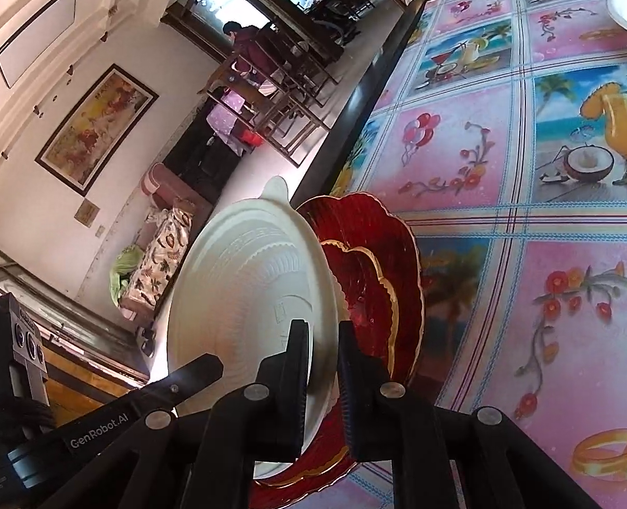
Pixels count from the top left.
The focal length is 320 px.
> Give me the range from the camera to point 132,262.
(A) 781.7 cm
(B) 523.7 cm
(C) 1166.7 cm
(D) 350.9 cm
(D)
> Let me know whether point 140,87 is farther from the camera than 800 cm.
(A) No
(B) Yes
(A)
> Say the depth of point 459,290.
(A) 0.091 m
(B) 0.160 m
(B)
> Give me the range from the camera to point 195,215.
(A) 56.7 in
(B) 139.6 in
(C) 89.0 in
(B)
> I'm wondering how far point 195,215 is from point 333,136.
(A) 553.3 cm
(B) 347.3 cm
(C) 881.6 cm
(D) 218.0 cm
(B)
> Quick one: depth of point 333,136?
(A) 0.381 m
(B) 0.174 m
(A)
